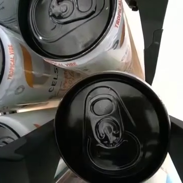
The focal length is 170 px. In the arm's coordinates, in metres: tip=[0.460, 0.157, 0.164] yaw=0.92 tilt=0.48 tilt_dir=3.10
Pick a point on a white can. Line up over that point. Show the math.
White can: pixel (112, 126)
Going straight down, the gripper lands at: (112, 121)
Offset right in the picture ≈ 0.004 m
Offset up in the picture ≈ 0.001 m
Picture right, in the arm's axes = (cos(yaw), sin(yaw)) = (cos(0.92), sin(0.92)) = (0.606, 0.796)
Picture up, in the arm's axes = (-sin(yaw), cos(yaw)) = (-0.796, 0.606)
Move = offset right × picture right + offset up × picture up = 0.004 × (0.606, 0.796) + 0.001 × (-0.796, 0.606) = (0.002, 0.004) m
New position = tip + move = (0.460, 0.157) + (0.002, 0.004) = (0.462, 0.161) m
Distance to move = √(0.002² + 0.004²) = 0.004 m
Lined up to begin with (within 0.02 m)? 0.004 < 0.02, so yes
